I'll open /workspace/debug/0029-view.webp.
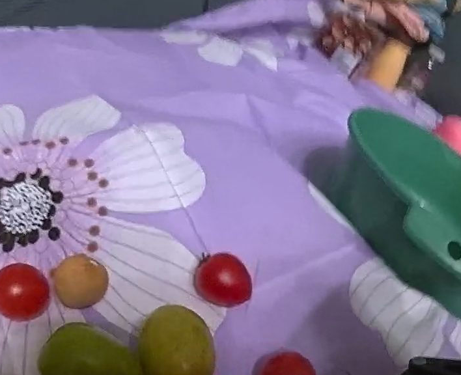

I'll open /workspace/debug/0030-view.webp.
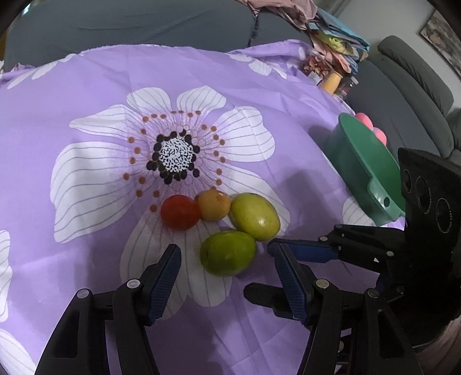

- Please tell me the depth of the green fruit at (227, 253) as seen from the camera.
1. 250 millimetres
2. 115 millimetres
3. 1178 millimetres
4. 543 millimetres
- 2
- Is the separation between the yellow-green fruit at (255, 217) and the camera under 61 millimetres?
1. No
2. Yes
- 1
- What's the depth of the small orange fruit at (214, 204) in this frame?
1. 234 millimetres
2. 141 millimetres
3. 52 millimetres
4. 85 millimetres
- 2
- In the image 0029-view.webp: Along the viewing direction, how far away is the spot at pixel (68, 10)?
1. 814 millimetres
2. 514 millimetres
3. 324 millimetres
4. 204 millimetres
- 2
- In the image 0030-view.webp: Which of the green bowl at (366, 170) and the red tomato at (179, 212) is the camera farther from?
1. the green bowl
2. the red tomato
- 1
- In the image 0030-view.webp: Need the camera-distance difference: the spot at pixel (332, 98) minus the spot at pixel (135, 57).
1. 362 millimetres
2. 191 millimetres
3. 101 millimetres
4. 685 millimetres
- 1
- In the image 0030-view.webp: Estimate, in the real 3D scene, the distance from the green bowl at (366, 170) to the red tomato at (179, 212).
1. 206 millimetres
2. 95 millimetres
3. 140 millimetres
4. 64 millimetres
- 1
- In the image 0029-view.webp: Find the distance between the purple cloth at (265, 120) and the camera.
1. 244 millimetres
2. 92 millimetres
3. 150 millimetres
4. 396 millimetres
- 4
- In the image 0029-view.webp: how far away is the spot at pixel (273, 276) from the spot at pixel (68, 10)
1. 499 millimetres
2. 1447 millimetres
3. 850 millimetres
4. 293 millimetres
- 1
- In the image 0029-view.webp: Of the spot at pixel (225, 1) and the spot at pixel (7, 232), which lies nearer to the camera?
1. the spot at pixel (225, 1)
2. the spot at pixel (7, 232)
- 2
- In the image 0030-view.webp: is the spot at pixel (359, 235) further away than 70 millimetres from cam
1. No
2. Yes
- 2
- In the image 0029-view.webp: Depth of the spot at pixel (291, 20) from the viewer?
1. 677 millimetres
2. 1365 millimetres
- 1
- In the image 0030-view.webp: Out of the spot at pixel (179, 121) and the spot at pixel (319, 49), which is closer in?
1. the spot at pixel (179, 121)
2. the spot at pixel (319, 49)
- 1
